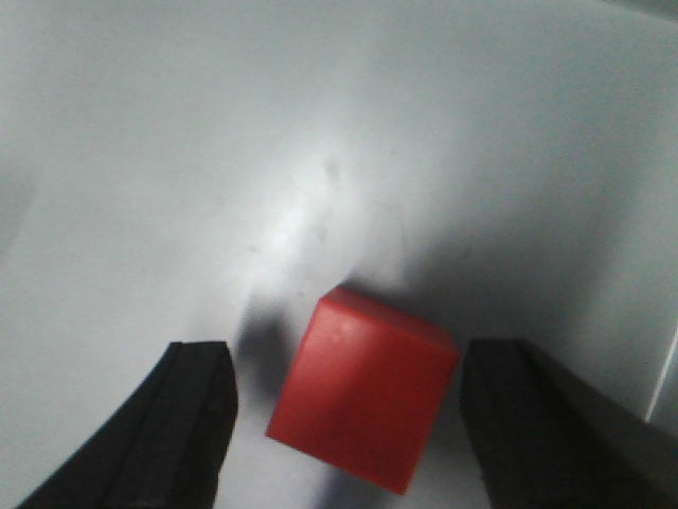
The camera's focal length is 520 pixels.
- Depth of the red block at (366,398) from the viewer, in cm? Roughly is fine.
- 12 cm.
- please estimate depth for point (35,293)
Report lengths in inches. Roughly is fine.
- 7 in.
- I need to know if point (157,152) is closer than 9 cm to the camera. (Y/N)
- N.
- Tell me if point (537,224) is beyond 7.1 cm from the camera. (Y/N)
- Y.
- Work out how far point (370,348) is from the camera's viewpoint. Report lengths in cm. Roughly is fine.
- 12 cm.
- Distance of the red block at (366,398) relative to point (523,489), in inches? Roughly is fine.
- 2 in.
